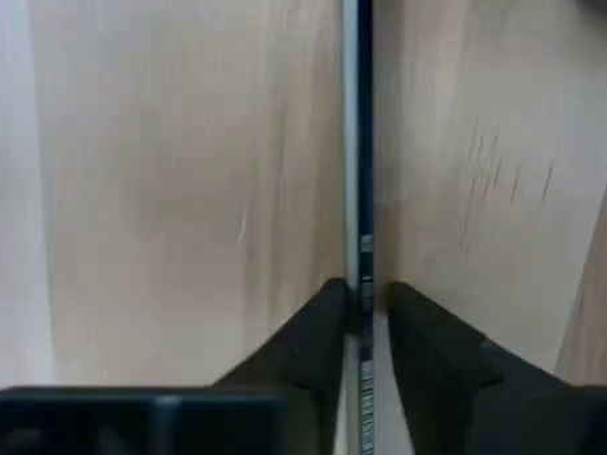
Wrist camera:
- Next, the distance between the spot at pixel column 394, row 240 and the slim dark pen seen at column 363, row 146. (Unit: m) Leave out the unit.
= 0.022
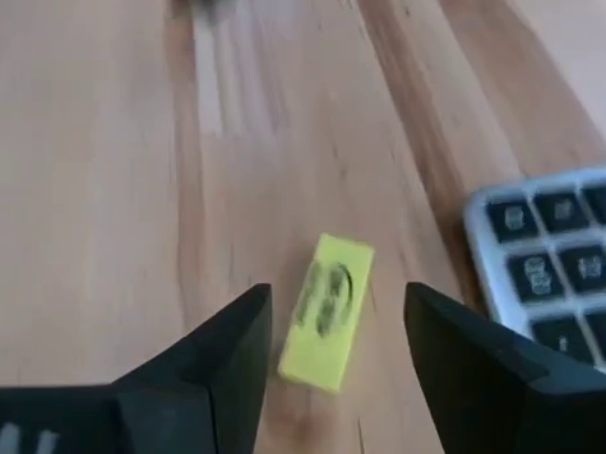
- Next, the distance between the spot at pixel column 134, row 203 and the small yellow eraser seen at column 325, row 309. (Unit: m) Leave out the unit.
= 0.086
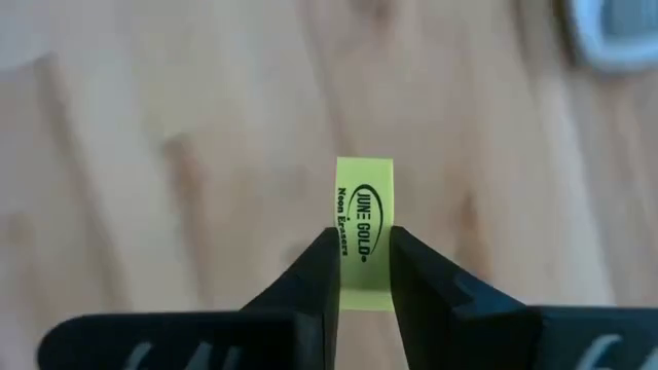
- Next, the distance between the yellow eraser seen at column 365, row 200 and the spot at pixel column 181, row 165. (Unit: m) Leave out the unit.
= 0.094
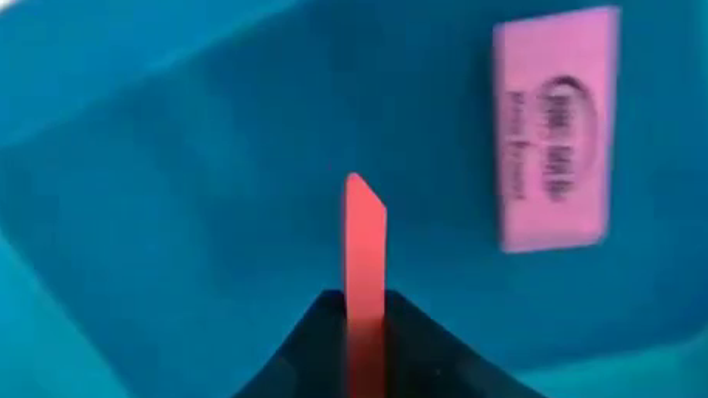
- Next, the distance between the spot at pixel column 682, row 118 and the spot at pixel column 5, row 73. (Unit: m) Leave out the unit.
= 0.144
